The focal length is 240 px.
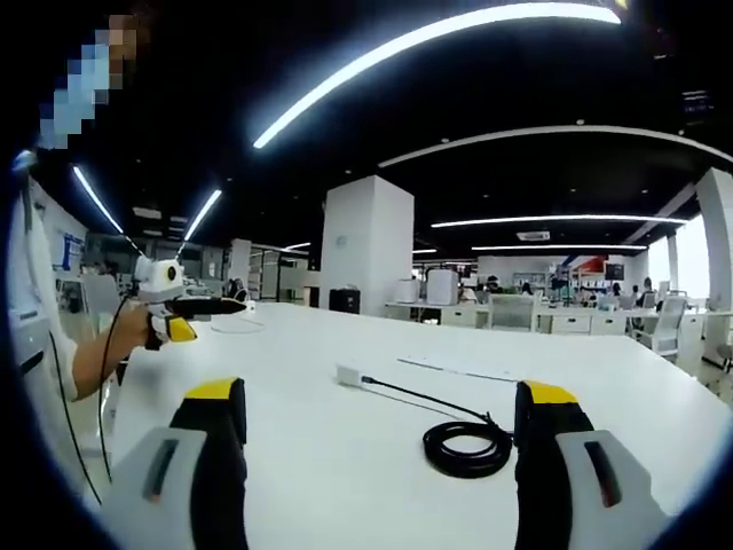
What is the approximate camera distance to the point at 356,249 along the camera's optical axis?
3.368 metres

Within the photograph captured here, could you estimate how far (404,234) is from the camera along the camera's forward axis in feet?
12.430

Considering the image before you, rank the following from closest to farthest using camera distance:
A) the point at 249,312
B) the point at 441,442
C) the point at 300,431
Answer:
the point at 441,442 < the point at 300,431 < the point at 249,312

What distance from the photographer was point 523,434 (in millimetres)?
67

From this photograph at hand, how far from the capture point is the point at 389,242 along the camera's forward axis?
3508 millimetres

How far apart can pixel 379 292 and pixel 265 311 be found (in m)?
2.053

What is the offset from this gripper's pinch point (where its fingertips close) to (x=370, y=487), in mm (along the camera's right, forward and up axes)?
(-19, 20, -119)

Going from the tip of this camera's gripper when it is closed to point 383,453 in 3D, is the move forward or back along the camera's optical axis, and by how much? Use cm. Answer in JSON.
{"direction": "forward", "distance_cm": 7.5}

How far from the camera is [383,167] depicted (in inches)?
131.22

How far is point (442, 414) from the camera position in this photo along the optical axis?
28.8 cm

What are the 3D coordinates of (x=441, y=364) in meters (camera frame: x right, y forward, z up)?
(0.138, 0.506, -0.190)

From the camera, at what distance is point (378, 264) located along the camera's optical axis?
129.98 inches

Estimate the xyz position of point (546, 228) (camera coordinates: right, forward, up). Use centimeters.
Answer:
(391.8, 461.1, 120.3)

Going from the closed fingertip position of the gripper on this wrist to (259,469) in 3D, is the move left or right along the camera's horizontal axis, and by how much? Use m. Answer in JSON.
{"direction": "left", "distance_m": 0.119}

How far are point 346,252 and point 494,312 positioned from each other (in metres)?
2.233

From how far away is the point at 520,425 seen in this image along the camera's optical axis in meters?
0.075

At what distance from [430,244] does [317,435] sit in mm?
5389

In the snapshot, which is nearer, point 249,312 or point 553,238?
point 249,312

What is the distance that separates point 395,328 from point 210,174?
158.95 inches

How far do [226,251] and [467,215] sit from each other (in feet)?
20.150

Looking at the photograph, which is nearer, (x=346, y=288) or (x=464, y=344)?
(x=464, y=344)

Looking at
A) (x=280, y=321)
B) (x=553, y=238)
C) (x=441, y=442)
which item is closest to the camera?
(x=441, y=442)

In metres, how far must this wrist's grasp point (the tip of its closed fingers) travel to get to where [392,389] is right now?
0.286

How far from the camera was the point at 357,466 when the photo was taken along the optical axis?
0.581ft

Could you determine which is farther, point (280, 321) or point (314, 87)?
point (314, 87)

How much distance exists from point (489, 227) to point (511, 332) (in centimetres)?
464.7

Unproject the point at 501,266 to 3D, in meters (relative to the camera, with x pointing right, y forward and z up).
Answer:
(2.967, 5.399, 0.330)
